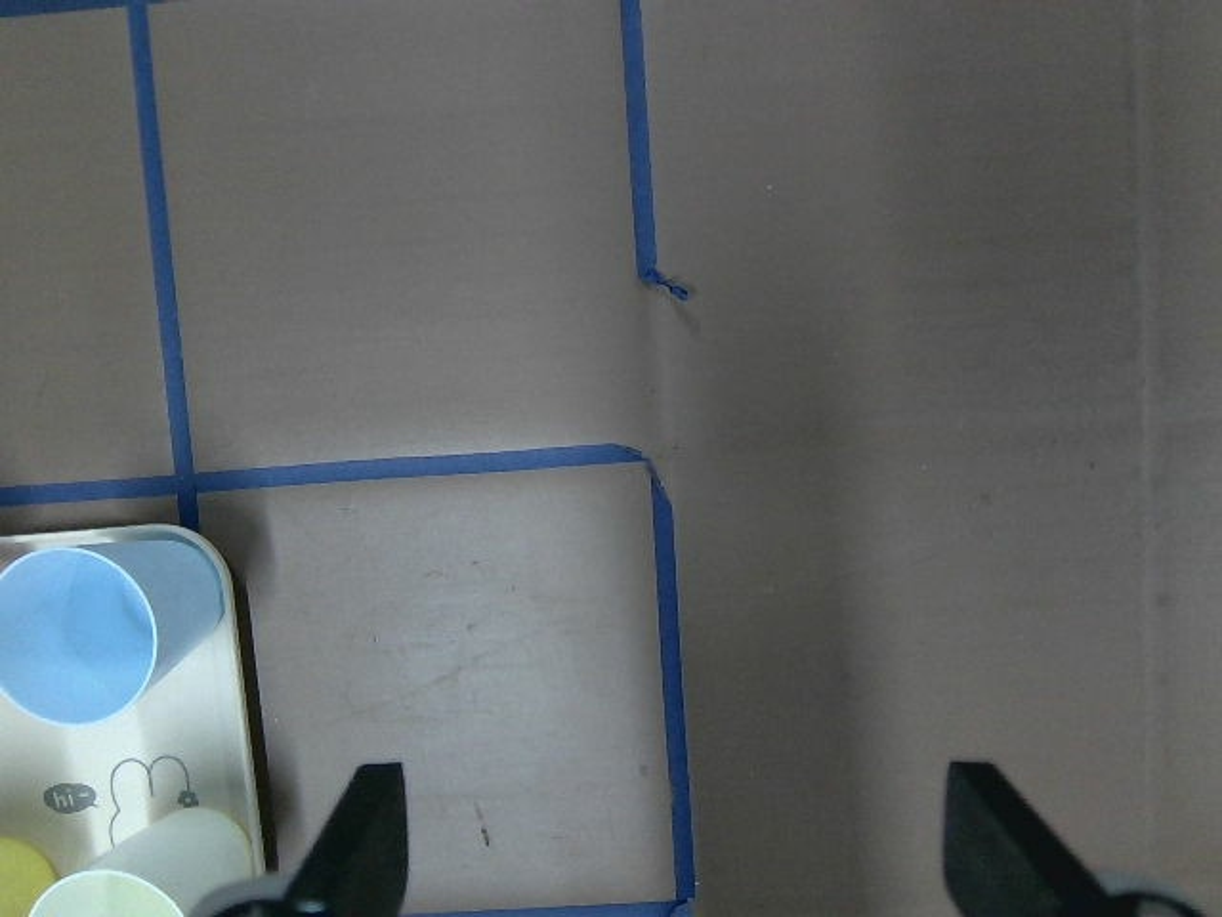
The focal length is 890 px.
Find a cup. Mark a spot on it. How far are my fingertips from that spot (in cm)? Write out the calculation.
Where the fingertips would meet: pixel (684, 780), depth ≈ 16.0 cm
Cup: pixel (100, 619), depth ≈ 43.5 cm
Ahead = object depth − fingertip depth = 43.5 − 16.0 = 27.5 cm
Right of the fingertips ≈ -26.6 cm
Down from the fingertips ≈ 2.0 cm
Straight-line distance = √(ahead² + right² + down²) = √(27.5² + (-26.6)² + 2.0²) = 38.3 cm
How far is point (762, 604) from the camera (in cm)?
44.6
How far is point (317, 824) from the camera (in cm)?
46.2
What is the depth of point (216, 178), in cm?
43.6
